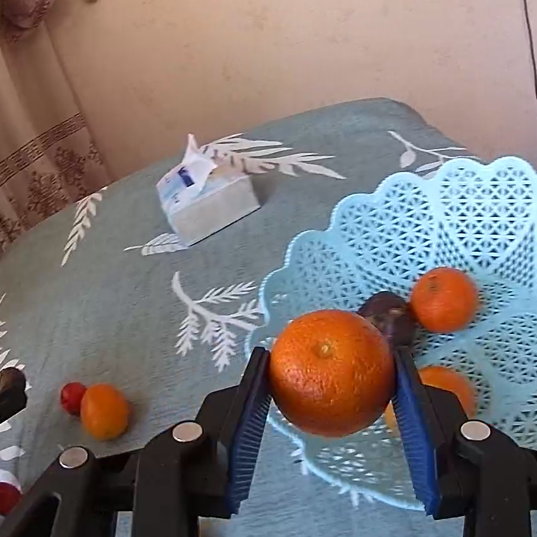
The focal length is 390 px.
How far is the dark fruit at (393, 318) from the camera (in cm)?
21.8
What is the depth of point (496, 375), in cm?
18.7
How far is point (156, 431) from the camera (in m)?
0.222
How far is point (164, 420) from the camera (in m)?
0.227
